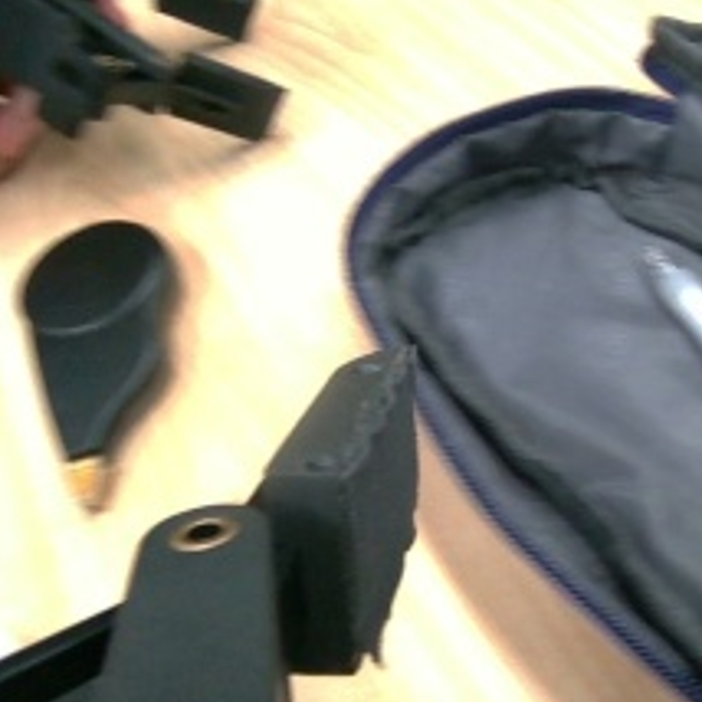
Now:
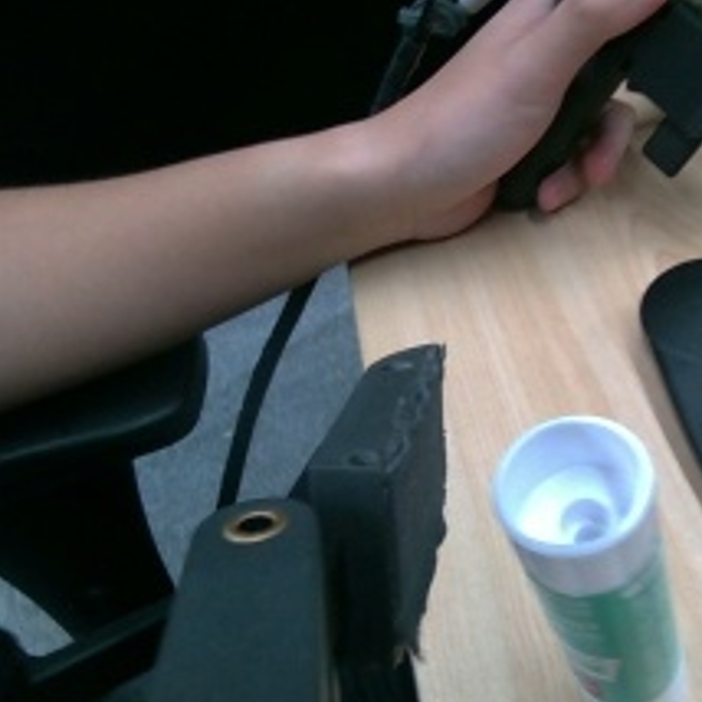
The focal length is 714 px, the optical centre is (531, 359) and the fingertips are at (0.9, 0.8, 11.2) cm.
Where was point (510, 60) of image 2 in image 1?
out of view
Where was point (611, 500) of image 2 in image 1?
out of view
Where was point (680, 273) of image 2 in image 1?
[67, 246]
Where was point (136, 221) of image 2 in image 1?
out of view
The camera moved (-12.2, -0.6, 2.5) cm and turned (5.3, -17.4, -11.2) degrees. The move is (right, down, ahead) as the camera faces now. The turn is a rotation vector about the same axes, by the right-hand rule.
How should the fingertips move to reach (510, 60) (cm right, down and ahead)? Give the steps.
Match in image 1: out of view, so can't triangulate
Depth ≈ 25.5 cm
Right of the camera = (x - centre x) × depth / focal length = (510 - 531) × 25.5 / 714 = -0.8 cm
Down from the camera = (y - centre y) × depth / focal length = (60 - 359) × 25.5 / 714 = -10.7 cm
Offset = (right, down, depth) - fingertips = (-0.8, -10.7, 25.5) - (0.9, 0.8, 11.2) = (-1.7, -11.5, 14.3) cm
Between the fingers? no
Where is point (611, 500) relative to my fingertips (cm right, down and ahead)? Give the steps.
Match in image 1: out of view, so can't triangulate
Depth ≈ 12.5 cm
Right of the camera = (x - centre x) × depth / focal length = (611 - 531) × 12.5 / 714 = 1.4 cm
Down from the camera = (y - centre y) × depth / focal length = (500 - 359) × 12.5 / 714 = 2.5 cm
Offset = (right, down, depth) - fingertips = (1.4, 2.5, 12.5) - (0.9, 0.8, 11.2) = (0.5, 1.7, 1.3) cm
Between the fingers? no
